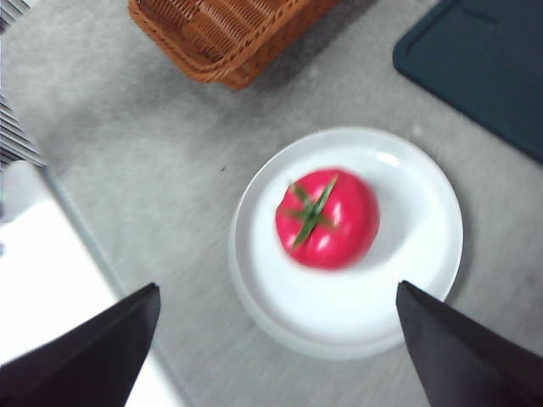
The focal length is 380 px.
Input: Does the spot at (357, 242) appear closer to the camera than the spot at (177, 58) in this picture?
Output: yes
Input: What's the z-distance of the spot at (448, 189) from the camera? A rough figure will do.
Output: Close to 30 cm.
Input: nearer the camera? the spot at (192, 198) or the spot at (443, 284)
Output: Looks like the spot at (443, 284).
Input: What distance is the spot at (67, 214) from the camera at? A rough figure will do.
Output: 44 cm, roughly.
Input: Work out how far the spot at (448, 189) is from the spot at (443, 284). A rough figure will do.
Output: Roughly 7 cm.
